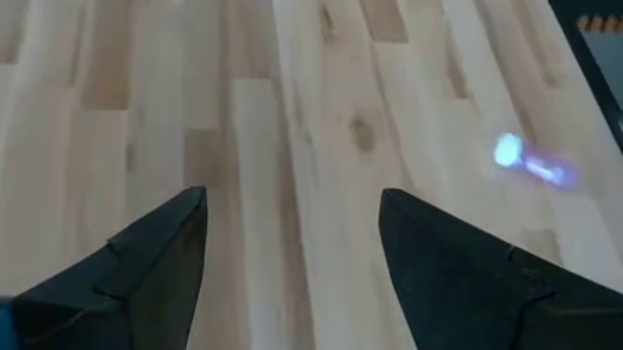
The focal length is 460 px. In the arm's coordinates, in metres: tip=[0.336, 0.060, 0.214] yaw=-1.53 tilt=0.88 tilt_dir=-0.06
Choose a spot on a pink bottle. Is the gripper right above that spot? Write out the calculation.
Pink bottle: pixel (520, 156)
Spot straight below the gripper: (236, 325)
Error right in the picture ≈ 0.239 m
Error up in the picture ≈ 0.136 m
Picture right, in the arm's axes = (cos(yaw), sin(yaw)) = (cos(-1.53), sin(-1.53)) = (0.041, -0.999)
Picture up, in the arm's axes = (-sin(yaw), cos(yaw)) = (0.999, 0.041)
Move = error right · picture right + error up · picture up = 0.239 · (0.041, -0.999) + 0.136 · (0.999, 0.041) = (0.146, -0.233) m
New position = tip + move = (0.336, 0.060) + (0.146, -0.233) = (0.482, -0.173) m
Length of the move = √(0.146² + (-0.233)²) = 0.275 m
Lined up (within 0.02 m)? 0.275 ≥ 0.02, so no
